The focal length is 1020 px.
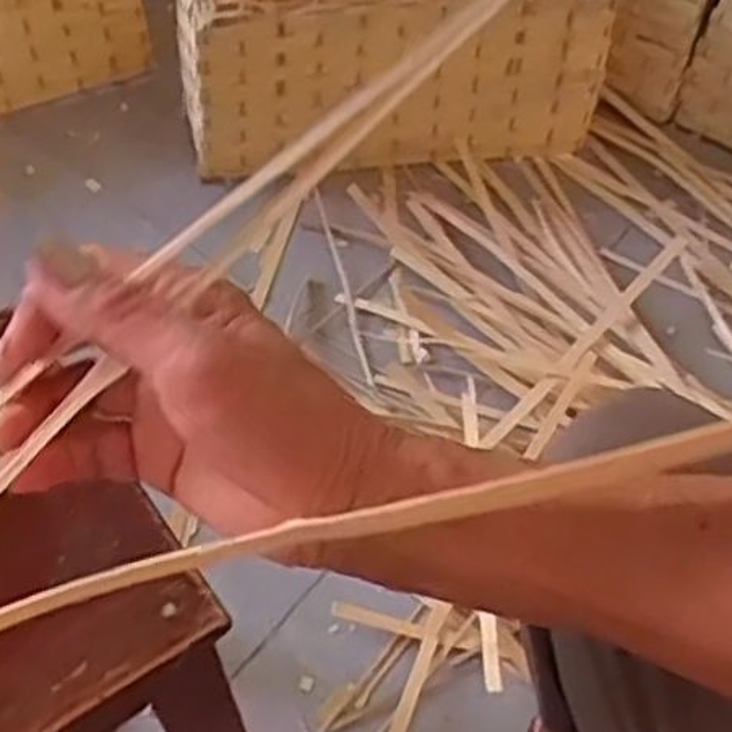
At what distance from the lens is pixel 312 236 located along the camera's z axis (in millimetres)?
1099

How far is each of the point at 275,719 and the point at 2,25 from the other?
2.738ft

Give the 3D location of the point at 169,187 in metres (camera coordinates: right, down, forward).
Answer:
(-0.223, -0.202, 1.152)

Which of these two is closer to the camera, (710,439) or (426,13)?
(710,439)

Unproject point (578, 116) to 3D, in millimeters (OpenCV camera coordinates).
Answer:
(232, -273, 1122)

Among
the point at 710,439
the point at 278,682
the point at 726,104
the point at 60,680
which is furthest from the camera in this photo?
the point at 726,104

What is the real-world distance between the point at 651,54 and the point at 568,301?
1.079 ft

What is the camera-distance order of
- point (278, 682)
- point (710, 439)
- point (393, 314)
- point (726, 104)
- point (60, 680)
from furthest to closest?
point (726, 104) > point (393, 314) > point (278, 682) > point (60, 680) > point (710, 439)

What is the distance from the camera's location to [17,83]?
4.006ft

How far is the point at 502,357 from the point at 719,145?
0.409 meters

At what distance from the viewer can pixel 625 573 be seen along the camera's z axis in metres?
0.301

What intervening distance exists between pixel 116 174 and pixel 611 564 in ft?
3.125

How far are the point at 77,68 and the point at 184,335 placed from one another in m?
1.012

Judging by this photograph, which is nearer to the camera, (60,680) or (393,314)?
(60,680)

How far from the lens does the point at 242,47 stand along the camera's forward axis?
3.312 feet

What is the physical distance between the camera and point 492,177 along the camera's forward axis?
1.133 m

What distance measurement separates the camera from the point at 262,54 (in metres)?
1.016

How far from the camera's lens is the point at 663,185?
1.116 m

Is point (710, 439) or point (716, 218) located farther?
point (716, 218)

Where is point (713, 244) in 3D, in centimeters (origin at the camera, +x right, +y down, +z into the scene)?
(36.0, -12.6, 106.8)

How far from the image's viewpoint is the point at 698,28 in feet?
3.631

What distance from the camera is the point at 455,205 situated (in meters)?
1.107

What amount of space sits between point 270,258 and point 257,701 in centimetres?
46.5
